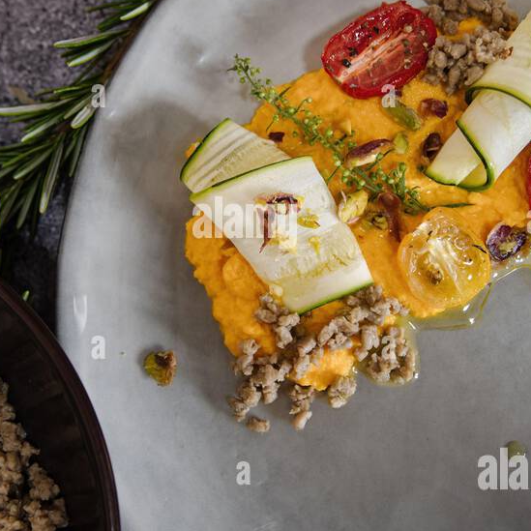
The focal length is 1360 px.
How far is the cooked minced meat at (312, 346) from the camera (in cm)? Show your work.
Edges: (235, 359), (417, 359)
True span ≈ 5.6 cm
Span in the image = 417 − 235 = 182 px
Depth = focal length × true span ÷ span in the image = 1360 × 5.6 ÷ 182 = 41.8 cm
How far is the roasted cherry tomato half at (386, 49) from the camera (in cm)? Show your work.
Edges: (338, 86), (423, 11)
True span ≈ 3.5 cm
Span in the image = √((423 − 338)² + (86 − 11)²) = 113 px
Depth = focal length × true span ÷ span in the image = 1360 × 3.5 ÷ 113 = 42.1 cm
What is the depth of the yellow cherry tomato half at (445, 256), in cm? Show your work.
Edges: (414, 310), (482, 242)
True span ≈ 3.0 cm
Span in the image = √((482 − 414)² + (310 − 242)²) = 96 px
Depth = focal length × true span ÷ span in the image = 1360 × 3.0 ÷ 96 = 42.5 cm
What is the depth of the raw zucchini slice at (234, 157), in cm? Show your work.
Edges: (180, 179), (274, 143)
True span ≈ 3.1 cm
Span in the image = √((274 − 180)² + (179 − 143)²) = 101 px
Depth = focal length × true span ÷ span in the image = 1360 × 3.1 ÷ 101 = 41.7 cm
